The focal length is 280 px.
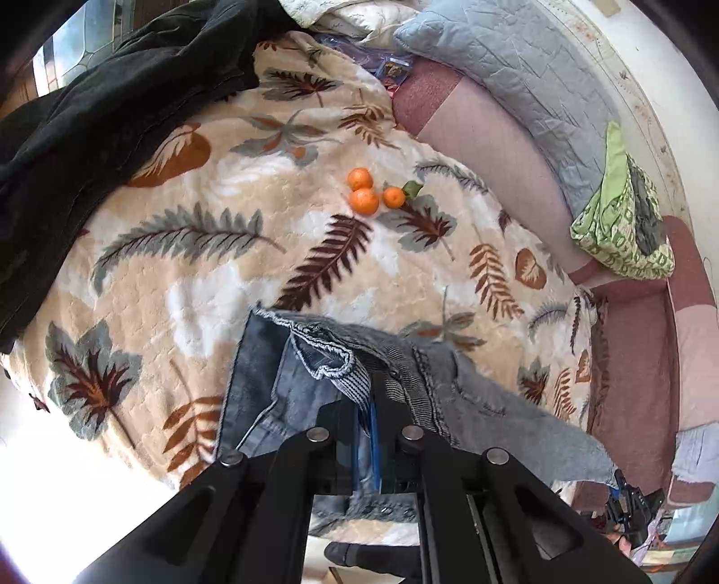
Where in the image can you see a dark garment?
[90, 112]

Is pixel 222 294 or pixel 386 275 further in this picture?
pixel 386 275

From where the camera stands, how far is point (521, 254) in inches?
21.52

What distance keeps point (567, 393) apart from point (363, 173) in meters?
0.67

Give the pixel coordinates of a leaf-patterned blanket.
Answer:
[215, 215]

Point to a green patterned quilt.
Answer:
(624, 224)

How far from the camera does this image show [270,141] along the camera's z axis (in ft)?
1.07

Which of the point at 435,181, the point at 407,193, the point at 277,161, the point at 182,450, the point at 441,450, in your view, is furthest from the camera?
the point at 435,181

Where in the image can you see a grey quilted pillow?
(516,76)

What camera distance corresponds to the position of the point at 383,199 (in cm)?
38.6

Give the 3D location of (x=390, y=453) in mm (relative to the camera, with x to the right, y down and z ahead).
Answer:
(10, 43, 74)

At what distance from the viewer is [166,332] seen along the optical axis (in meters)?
0.22

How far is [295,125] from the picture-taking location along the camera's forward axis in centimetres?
33.9

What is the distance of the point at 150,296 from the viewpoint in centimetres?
21.9

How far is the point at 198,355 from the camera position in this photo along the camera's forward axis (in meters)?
0.23

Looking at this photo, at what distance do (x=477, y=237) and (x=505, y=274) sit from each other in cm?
9.1

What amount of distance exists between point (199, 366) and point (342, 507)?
0.20 metres

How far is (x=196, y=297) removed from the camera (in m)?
0.24

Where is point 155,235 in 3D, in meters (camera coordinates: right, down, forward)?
(-0.222, -0.080, 0.234)

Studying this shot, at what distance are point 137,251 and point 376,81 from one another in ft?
1.76

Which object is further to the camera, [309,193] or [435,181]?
[435,181]
